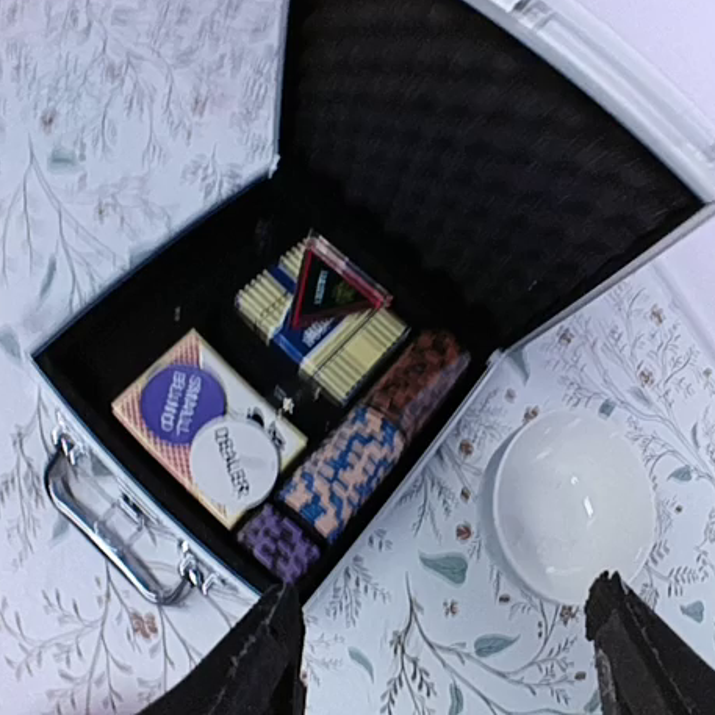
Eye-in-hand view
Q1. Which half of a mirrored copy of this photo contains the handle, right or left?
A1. right

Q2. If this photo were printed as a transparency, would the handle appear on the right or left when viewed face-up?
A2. left

